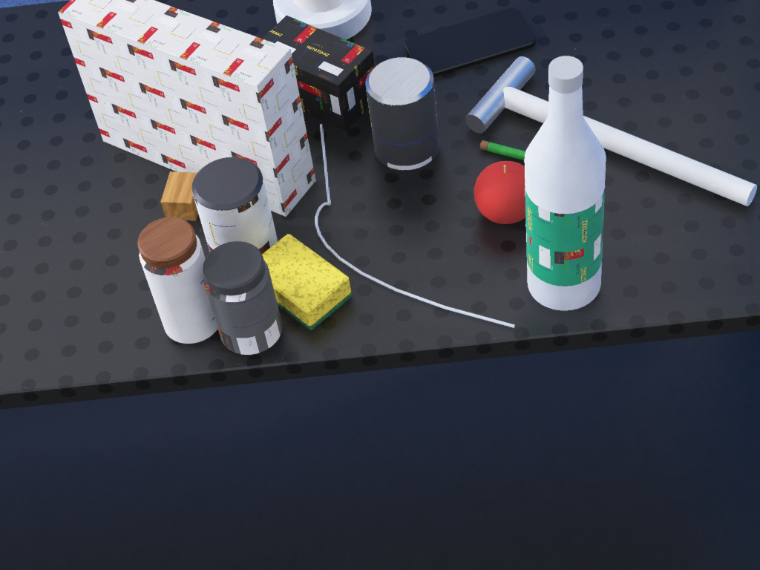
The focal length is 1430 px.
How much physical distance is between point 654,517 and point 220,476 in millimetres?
647

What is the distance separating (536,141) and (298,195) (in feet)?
1.162

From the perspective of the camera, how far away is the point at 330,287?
147.5 centimetres

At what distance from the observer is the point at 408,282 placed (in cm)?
151.1

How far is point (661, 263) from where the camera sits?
149.5 centimetres

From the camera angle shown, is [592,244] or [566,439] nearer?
[592,244]

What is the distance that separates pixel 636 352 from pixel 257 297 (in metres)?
0.988

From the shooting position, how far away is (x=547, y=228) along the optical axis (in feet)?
4.513

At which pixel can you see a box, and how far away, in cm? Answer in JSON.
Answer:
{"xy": [191, 91], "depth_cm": 150.4}

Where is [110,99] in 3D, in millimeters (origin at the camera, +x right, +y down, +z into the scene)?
(-302, -208, 1608)

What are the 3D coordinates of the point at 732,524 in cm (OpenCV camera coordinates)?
(50.2, 34.0, 203.9)

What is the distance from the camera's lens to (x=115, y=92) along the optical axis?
1.590 m

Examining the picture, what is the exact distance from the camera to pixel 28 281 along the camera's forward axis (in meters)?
1.562

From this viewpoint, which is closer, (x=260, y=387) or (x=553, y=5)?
(x=553, y=5)

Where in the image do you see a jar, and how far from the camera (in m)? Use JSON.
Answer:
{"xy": [242, 297], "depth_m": 1.396}

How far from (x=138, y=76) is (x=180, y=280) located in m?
0.266

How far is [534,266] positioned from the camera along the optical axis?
4.719ft

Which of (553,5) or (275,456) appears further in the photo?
(275,456)

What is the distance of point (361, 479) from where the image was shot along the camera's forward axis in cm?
214.3
